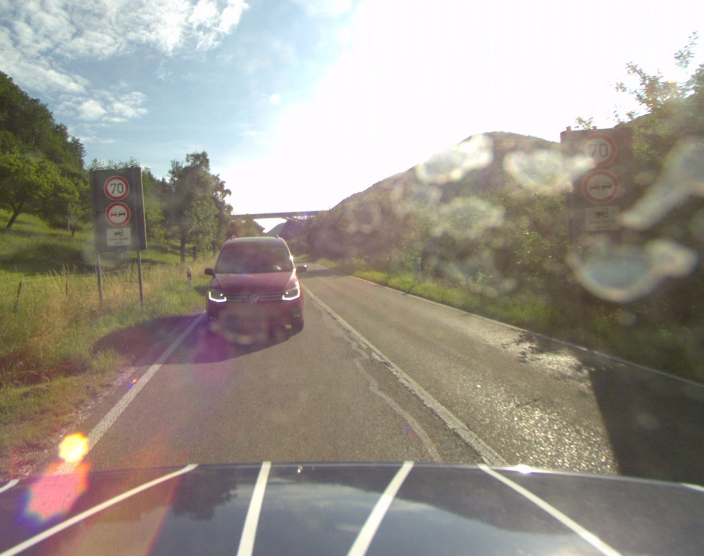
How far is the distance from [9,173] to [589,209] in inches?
1292

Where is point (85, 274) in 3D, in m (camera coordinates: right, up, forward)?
(-14.91, 0.15, 20.95)

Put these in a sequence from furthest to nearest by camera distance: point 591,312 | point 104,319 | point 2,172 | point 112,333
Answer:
point 2,172
point 591,312
point 104,319
point 112,333

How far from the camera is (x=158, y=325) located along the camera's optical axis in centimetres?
811

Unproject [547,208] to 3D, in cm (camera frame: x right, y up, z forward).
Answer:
(491, 185, 1229)

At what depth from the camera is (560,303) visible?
9.92m

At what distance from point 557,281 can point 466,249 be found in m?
10.1

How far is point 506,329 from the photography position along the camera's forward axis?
8.80 metres

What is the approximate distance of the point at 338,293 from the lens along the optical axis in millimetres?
14883

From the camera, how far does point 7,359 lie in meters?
5.48

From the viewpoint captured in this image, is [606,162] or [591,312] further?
[591,312]

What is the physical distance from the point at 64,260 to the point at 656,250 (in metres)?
27.2

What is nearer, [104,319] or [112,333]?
[112,333]

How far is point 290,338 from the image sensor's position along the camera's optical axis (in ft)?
25.3

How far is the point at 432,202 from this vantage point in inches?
1956

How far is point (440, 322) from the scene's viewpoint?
942 cm

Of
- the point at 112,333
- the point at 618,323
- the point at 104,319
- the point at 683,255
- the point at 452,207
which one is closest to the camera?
the point at 112,333

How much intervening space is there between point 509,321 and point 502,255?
5.23m

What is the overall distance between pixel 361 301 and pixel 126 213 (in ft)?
22.7

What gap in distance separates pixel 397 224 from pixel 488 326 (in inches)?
860

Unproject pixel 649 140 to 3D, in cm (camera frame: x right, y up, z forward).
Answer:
(612, 297, 1031)

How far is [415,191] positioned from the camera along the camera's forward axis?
4526 cm

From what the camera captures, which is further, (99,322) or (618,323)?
(618,323)
